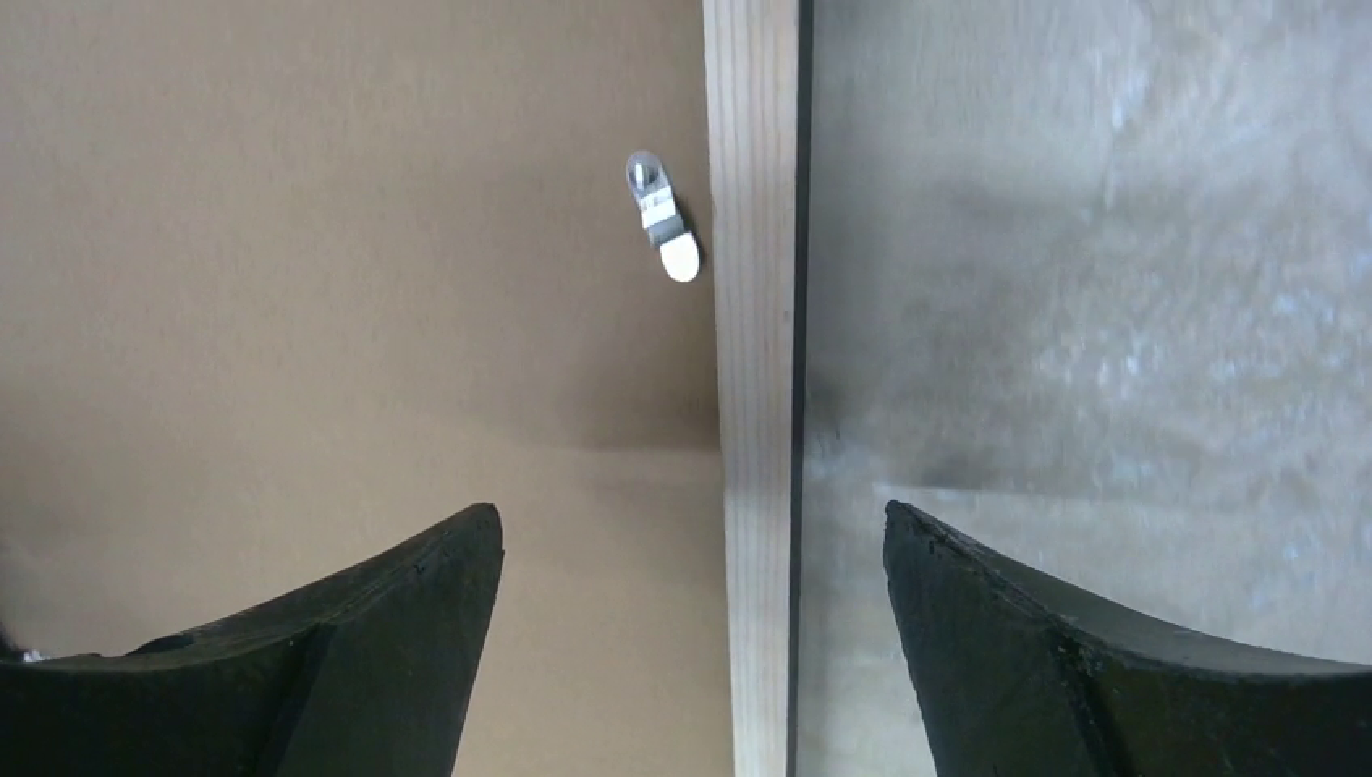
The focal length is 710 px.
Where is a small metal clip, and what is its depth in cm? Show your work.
Position in the image: (649, 185)
Edges: (634, 153), (690, 281)
Size in the image = sqrt((690 - 634)^2 + (281 - 153)^2) = 140 px
Physical size: about 2.8 cm
Depth = focal length * physical size / size in the image = 710 * 2.8 / 140 = 14.2 cm
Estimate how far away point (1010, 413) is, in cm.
14.7
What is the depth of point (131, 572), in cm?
25.6
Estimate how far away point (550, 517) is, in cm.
19.2
